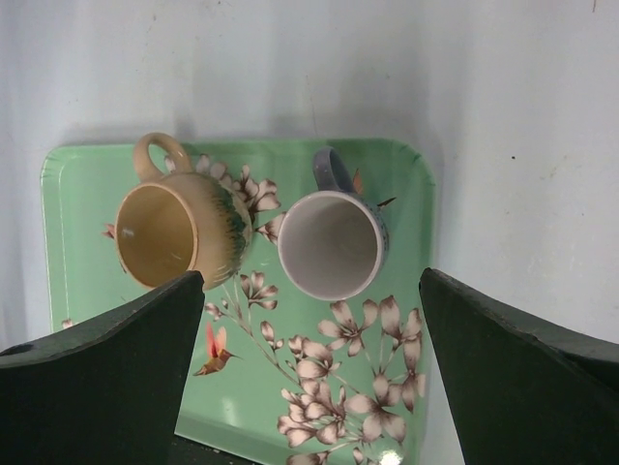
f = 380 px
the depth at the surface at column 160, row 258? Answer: 32.3 cm
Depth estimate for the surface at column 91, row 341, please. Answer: 8.0 cm
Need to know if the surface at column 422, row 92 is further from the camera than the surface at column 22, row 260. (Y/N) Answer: N
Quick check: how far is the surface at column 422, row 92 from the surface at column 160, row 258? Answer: 25.3 cm
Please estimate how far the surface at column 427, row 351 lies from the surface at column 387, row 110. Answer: 19.5 cm
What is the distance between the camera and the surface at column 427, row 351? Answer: 30.4 cm
